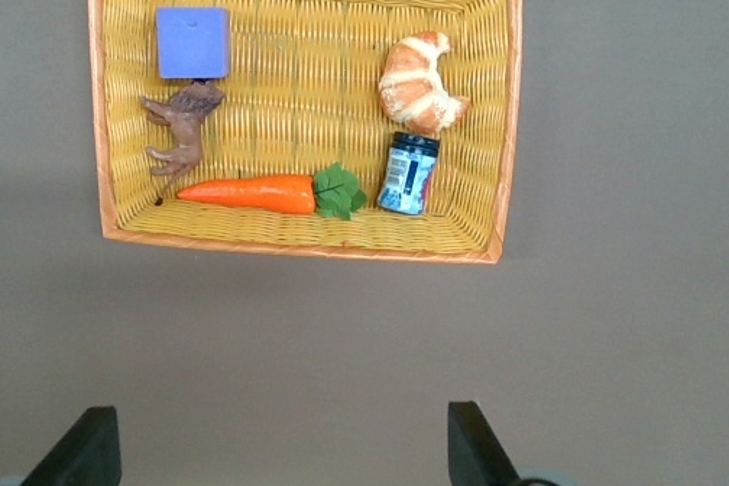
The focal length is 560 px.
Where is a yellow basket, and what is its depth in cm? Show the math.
Pixel: (321, 10)
Endpoints: (93, 85), (516, 112)
Apparent size = sqrt((516 - 93)^2 + (112 - 85)^2) = 424 px
Real size ≈ 39.3 cm
Depth = focal length * real size / apparent size = 560 * 39.3 / 424 = 51.9 cm
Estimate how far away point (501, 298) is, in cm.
61.9
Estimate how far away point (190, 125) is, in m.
0.56
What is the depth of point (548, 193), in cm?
60.2
